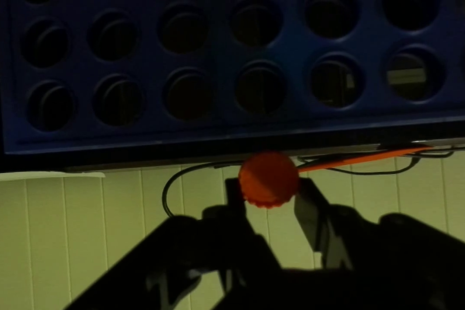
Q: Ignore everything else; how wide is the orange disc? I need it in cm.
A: 2.9
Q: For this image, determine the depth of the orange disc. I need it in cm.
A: 15.5
